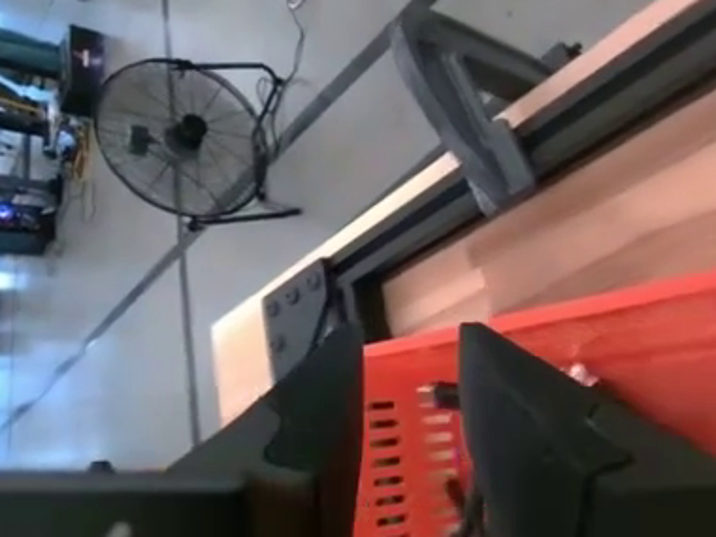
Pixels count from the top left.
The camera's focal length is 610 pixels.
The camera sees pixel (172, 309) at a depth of 2.61 m.
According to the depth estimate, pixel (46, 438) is 4.02 m from the camera.
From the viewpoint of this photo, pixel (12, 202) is 4.23 m away.
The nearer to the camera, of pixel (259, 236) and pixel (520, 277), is pixel (520, 277).
